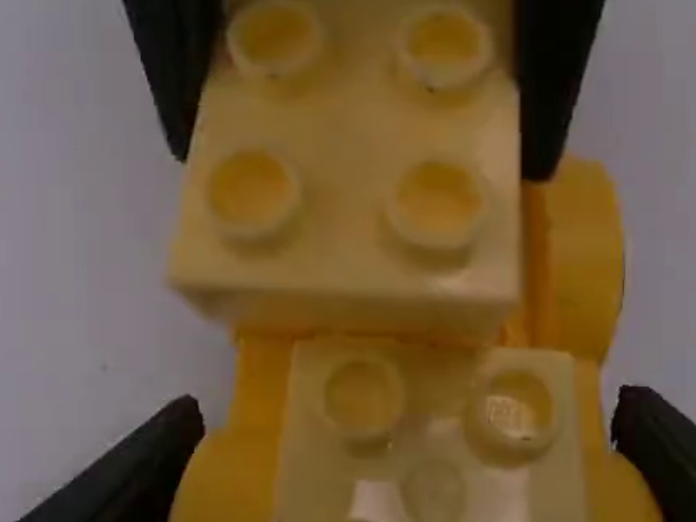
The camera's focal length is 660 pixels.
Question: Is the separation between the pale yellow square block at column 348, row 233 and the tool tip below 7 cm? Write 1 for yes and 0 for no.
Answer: 1

